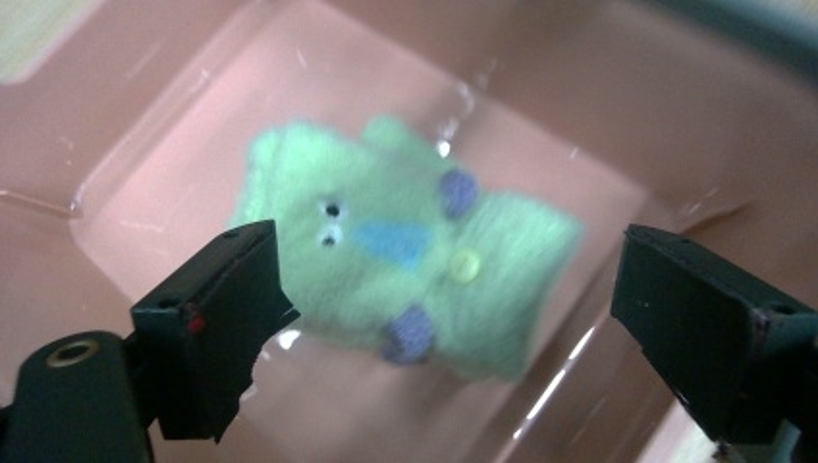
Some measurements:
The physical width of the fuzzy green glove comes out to 10.3 cm.
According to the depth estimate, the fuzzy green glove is 13.6 cm from the camera.
